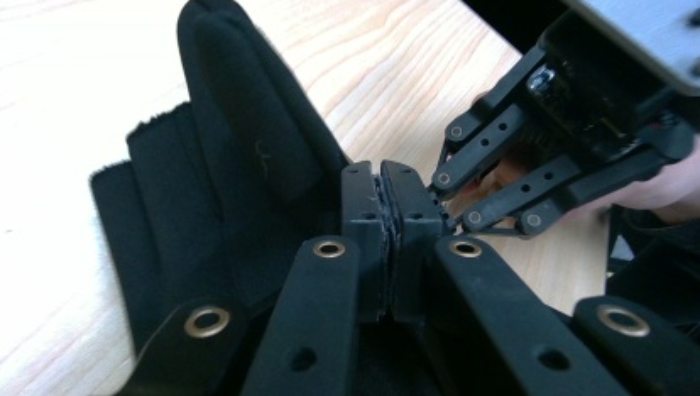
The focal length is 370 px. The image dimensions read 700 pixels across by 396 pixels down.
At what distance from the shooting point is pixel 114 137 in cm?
14.9

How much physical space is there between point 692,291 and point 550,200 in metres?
0.313

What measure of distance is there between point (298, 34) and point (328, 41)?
22 mm

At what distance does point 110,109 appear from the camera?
155 millimetres

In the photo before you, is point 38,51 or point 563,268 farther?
point 563,268

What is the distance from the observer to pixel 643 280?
366mm

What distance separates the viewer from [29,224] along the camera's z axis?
0.123 m

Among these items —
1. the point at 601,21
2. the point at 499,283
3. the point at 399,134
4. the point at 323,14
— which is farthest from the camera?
the point at 323,14

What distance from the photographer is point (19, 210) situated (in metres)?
0.123

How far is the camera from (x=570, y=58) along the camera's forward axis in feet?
0.436

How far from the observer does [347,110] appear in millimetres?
220

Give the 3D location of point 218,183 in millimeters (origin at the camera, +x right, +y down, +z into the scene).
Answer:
(-53, -6, 149)

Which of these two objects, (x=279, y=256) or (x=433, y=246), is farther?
(x=279, y=256)

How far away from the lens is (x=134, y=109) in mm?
160

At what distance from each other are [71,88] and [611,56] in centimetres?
20.6

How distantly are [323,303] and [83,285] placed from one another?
0.339ft

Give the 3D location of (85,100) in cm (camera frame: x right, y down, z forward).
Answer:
(-11.0, -4.0, 15.2)

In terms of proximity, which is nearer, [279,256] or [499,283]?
[499,283]

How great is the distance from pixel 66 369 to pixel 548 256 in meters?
0.249

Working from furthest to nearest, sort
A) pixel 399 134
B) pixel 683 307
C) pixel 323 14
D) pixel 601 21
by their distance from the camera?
1. pixel 683 307
2. pixel 323 14
3. pixel 399 134
4. pixel 601 21

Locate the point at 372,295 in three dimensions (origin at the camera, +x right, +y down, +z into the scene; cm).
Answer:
(0.5, 2.3, 8.7)

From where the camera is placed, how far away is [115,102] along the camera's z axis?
15.7cm

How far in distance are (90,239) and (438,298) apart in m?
0.122
